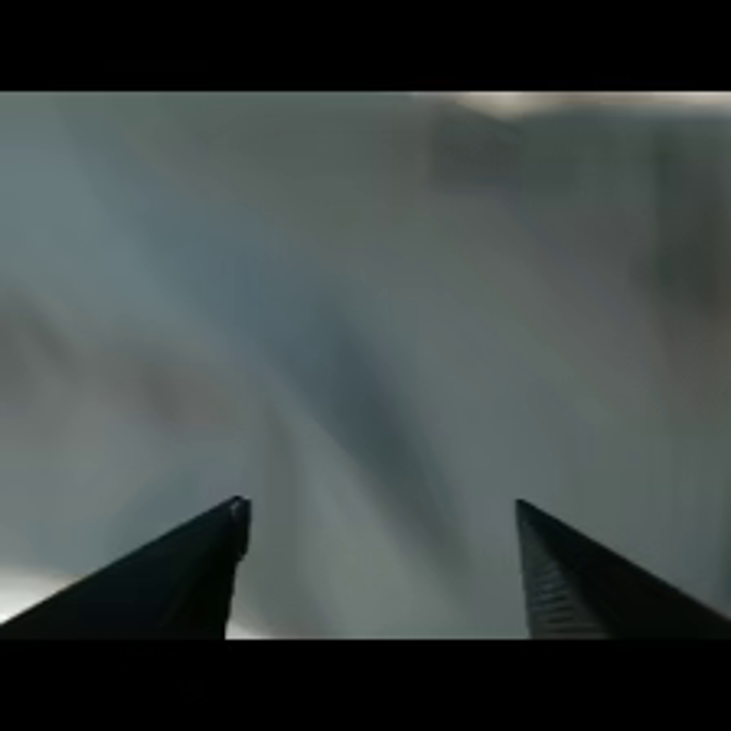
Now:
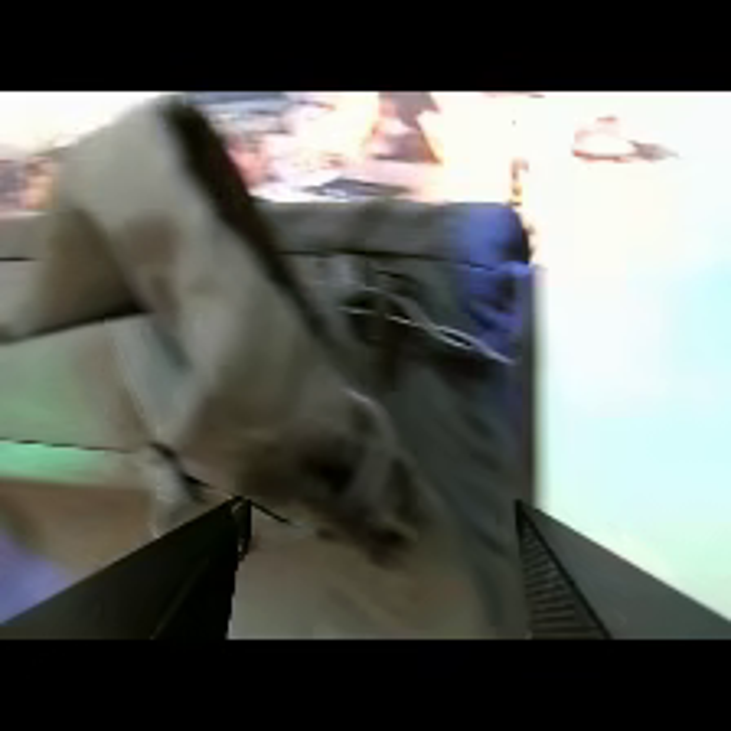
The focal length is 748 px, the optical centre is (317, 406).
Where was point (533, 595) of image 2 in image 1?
on the gripper
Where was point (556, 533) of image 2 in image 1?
on the gripper
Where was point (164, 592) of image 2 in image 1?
on the gripper
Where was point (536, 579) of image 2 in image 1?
on the gripper
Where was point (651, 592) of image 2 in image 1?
on the gripper
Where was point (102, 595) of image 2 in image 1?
on the gripper
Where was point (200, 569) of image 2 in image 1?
on the gripper
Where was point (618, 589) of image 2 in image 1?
on the gripper
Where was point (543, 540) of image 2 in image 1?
on the gripper
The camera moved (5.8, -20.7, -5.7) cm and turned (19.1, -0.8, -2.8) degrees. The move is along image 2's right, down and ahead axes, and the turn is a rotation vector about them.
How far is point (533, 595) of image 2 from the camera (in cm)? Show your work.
In image 1: it moves with the camera, so can't triangulate
Estimated depth: about 15.0 cm
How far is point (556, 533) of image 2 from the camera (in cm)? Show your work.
In image 1: it moves with the camera, so can't triangulate
Estimated depth: about 14.3 cm
